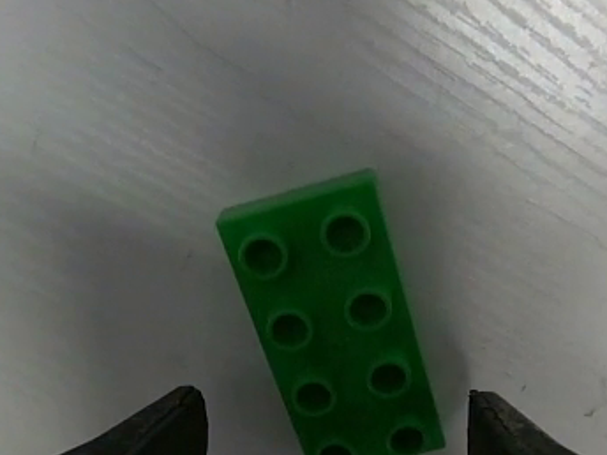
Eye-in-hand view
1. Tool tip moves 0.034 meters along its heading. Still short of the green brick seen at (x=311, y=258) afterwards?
no
